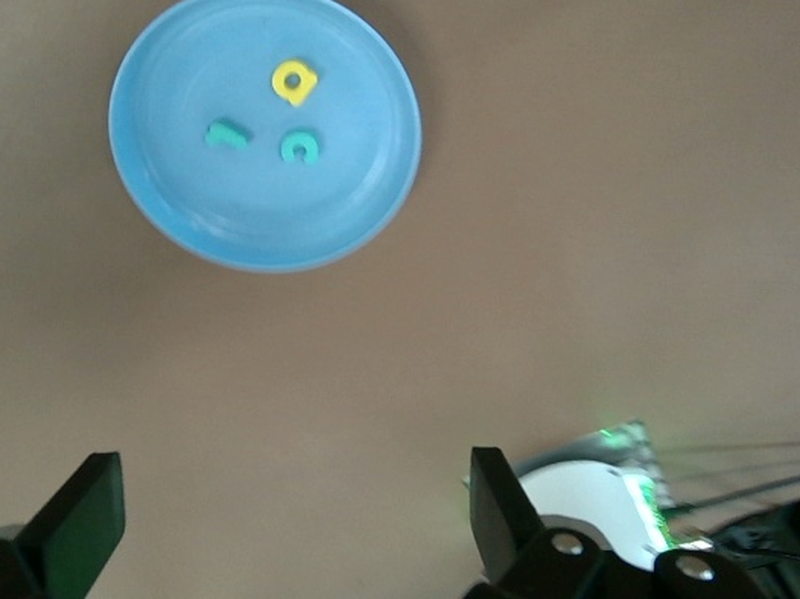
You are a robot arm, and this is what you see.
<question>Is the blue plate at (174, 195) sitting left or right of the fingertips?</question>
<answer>Left</answer>
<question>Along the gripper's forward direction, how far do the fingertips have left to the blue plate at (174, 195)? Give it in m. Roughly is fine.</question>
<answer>0.25m</answer>
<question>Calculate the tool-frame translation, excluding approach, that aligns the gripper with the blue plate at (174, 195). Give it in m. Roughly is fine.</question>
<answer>Left 0.10m, up 0.07m</answer>
